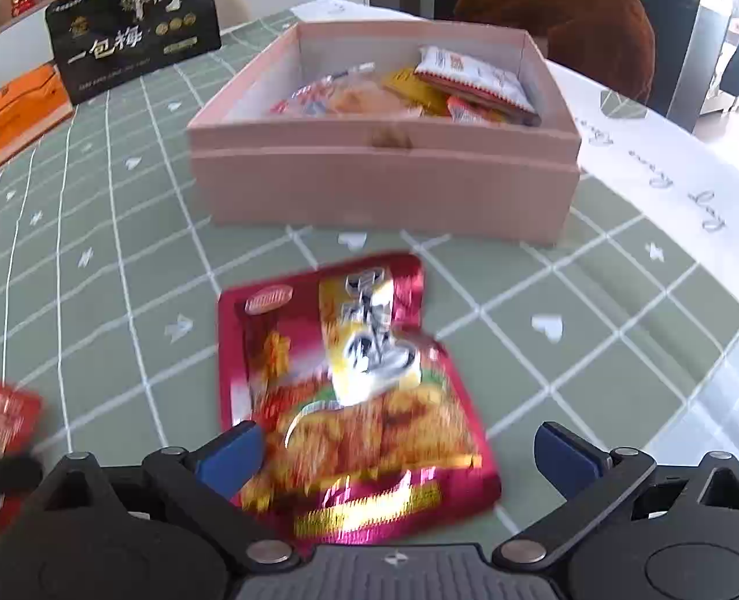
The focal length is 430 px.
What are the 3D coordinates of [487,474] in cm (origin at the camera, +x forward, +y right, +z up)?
(13.3, 3.9, -5.8)

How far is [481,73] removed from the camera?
0.258 m

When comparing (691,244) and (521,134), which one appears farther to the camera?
(691,244)

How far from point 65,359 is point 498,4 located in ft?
3.565

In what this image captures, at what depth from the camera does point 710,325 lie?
17.9cm

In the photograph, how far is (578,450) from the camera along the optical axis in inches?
3.80

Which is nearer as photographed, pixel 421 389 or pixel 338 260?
pixel 421 389

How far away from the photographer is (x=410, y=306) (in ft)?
0.594

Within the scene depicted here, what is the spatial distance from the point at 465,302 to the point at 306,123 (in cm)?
11.2

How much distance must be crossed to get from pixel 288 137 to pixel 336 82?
0.109m

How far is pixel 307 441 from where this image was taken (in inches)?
5.53

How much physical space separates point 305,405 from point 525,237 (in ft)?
0.469

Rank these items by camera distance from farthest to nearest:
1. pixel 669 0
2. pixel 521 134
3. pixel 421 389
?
pixel 669 0 → pixel 521 134 → pixel 421 389

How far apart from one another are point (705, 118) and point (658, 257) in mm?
2994

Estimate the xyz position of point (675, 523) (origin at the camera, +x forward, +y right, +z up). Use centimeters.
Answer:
(5.0, 5.0, -3.6)

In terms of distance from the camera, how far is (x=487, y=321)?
18.9 cm

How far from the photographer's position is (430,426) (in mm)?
142

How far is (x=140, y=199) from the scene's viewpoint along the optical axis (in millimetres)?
271

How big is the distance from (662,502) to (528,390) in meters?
0.099

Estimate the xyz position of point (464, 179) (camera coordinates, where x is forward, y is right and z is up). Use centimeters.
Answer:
(19.5, 4.4, 5.7)

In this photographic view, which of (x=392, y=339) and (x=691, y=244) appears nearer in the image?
(x=392, y=339)

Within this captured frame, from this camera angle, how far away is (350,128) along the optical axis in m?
0.186

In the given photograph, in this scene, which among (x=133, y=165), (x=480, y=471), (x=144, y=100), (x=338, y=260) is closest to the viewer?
(x=480, y=471)
